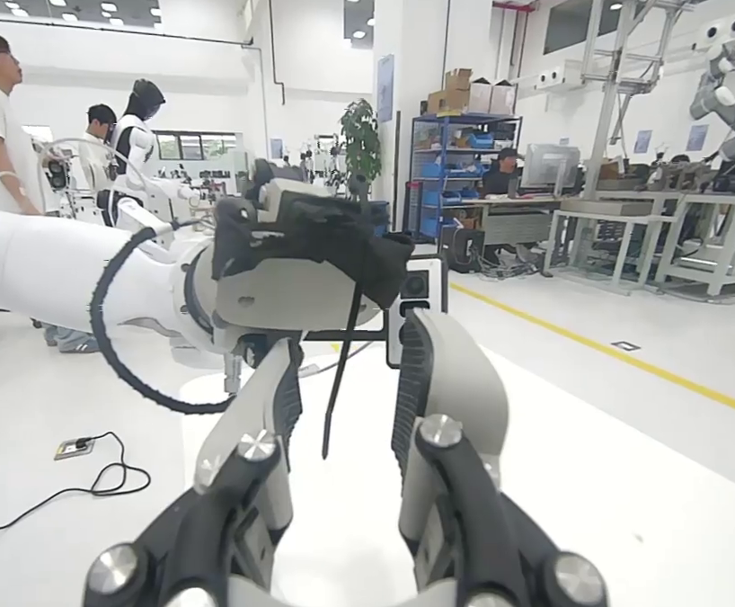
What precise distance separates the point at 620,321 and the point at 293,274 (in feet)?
11.05

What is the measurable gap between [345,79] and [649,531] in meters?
7.02

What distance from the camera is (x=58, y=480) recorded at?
1.28m

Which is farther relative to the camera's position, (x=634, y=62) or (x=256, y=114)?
(x=256, y=114)

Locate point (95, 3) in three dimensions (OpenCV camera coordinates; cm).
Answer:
(-365.1, -395.3, 554.5)

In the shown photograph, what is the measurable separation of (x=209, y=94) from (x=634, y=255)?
6028 millimetres

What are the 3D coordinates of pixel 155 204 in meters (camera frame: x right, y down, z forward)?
(-1.593, -0.720, 2.972)

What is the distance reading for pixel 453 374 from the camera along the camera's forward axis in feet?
0.32

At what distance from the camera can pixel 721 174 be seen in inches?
135.38

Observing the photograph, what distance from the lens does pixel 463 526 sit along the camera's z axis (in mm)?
67

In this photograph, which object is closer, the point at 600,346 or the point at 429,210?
the point at 600,346

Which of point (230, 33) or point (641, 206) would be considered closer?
point (641, 206)

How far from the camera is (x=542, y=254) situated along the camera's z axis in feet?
14.17

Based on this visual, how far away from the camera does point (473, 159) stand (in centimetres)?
498.4

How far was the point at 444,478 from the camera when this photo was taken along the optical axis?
0.08 metres

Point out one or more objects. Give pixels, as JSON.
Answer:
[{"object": "thin black zip tie", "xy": [338, 379]}]

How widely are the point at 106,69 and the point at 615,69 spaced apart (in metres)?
6.16

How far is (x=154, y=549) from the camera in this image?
0.215 ft
